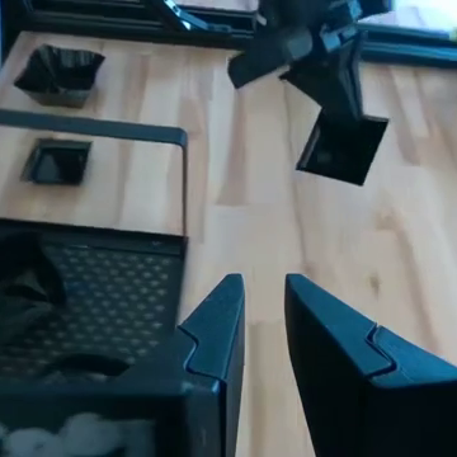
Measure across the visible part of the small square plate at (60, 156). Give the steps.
True span ≈ 6.1 cm
Edges: (28, 160), (85, 164)
Span in pixels = √((85 − 28)² + (164 − 160)²) = 57 px
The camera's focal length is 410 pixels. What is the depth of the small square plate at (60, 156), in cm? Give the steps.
Depth = focal length × true span ÷ span in pixels = 410 × 6.1 ÷ 57 = 43.9 cm
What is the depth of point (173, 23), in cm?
58.3
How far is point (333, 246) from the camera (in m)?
0.430
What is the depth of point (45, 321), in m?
0.355
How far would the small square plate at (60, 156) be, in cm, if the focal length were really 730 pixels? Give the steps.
Depth = focal length × true span ÷ span in pixels = 730 × 6.1 ÷ 57 = 78.1 cm
